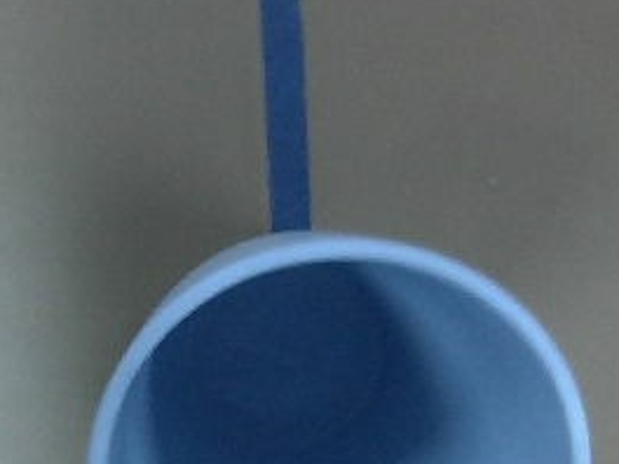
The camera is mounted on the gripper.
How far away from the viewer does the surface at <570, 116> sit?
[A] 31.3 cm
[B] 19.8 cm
A
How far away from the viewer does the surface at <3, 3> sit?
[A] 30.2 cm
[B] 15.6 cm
A
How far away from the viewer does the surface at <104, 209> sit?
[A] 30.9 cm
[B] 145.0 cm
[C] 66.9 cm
A
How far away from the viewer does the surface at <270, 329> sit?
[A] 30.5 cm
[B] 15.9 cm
A
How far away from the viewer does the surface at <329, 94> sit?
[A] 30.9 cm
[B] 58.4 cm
A
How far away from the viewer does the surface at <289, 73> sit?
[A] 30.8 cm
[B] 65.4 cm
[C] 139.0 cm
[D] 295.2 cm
A
